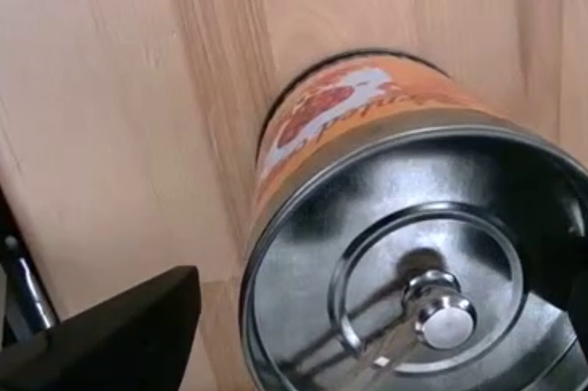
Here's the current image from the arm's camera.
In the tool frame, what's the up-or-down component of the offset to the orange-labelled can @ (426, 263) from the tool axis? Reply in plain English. Around 0.009 m up, I think.
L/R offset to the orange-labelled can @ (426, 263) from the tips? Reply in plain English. It's 0.006 m to the right.
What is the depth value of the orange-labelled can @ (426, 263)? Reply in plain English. It's roughly 0.102 m from the lens.
